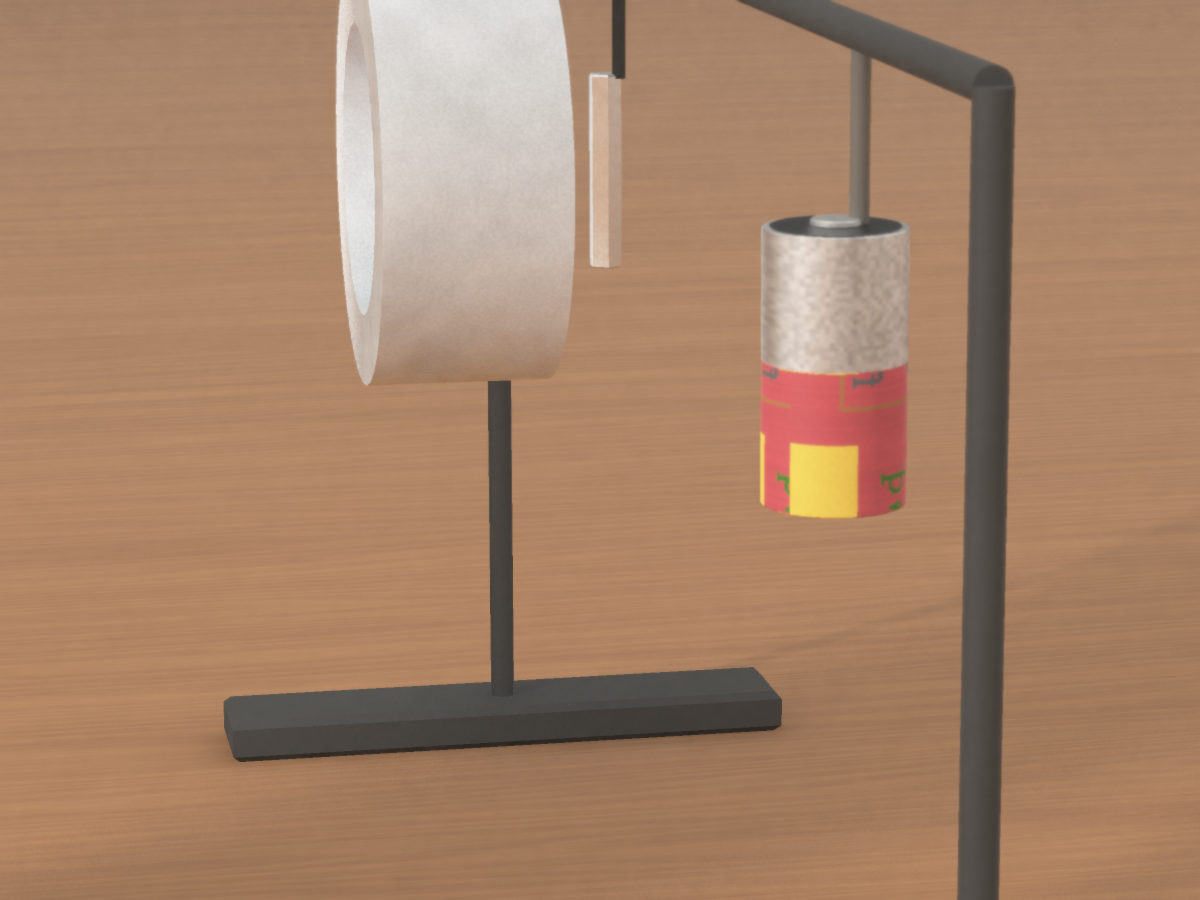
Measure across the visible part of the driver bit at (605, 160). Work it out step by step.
Physical size ~ 4.6 cm
Edges: (605, 72), (606, 268)
Apparent size = sqrt((606 - 605)**2 + (268 - 72)**2) = 196 px
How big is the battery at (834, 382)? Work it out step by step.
Physical size ~ 5.3 cm
Edges: (834, 518), (835, 214)
Apparent size = sqrt((835 - 834)**2 + (518 - 214)**2) = 304 px
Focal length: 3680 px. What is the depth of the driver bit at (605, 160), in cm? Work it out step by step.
Depth = focal length * physical size / apparent size = 3680 * 4.6 / 196 = 86.4 cm
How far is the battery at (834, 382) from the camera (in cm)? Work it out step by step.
Depth = focal length * physical size / apparent size = 3680 * 5.3 / 304 = 64.2 cm
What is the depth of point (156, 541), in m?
1.306
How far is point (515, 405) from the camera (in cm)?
153.4
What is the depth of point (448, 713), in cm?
105.7
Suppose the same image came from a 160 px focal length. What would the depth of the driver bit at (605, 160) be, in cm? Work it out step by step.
Depth = focal length * physical size / apparent size = 160 * 4.6 / 196 = 3.8 cm
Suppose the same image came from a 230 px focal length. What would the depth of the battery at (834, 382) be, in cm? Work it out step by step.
Depth = focal length * physical size / apparent size = 230 * 5.3 / 304 = 4.0 cm
